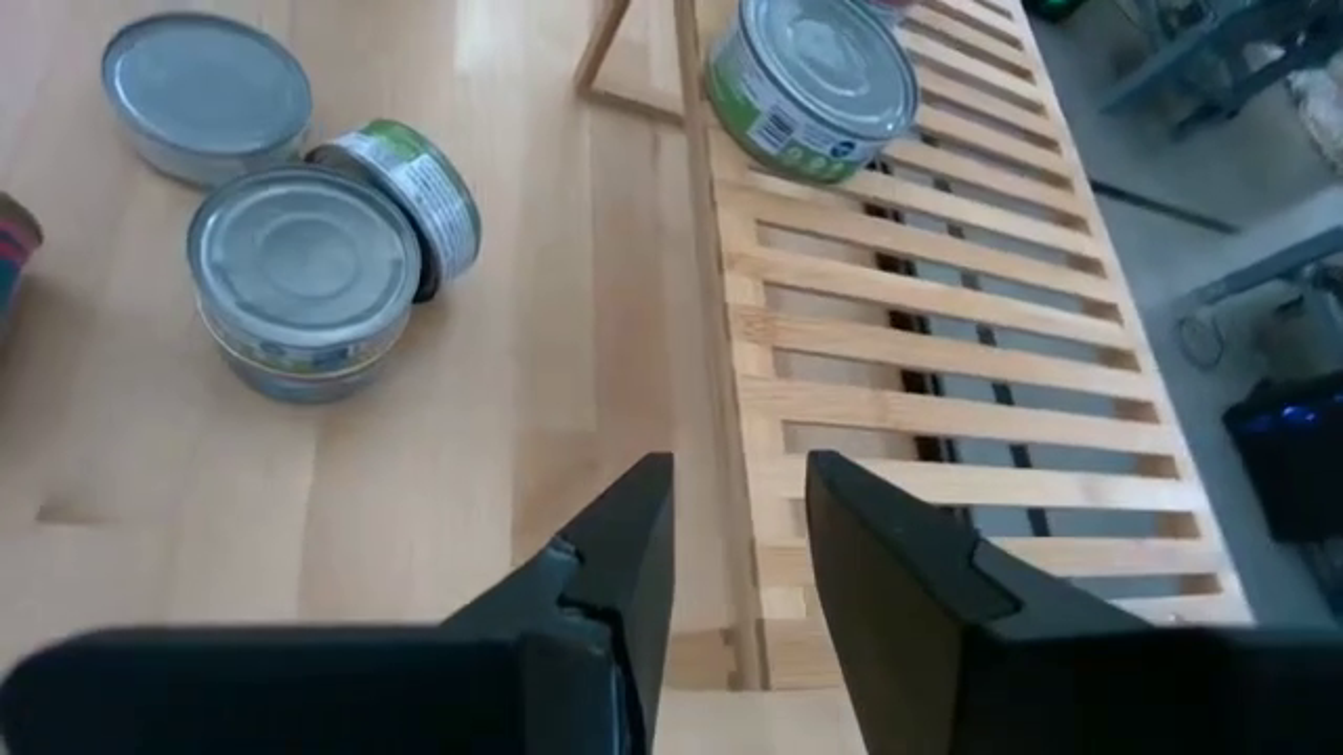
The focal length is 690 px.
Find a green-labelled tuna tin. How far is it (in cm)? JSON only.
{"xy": [813, 87], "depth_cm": 25.7}
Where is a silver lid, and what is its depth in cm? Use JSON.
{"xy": [202, 80], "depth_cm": 33.3}
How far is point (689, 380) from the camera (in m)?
0.430
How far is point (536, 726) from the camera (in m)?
0.043
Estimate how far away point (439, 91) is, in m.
0.433
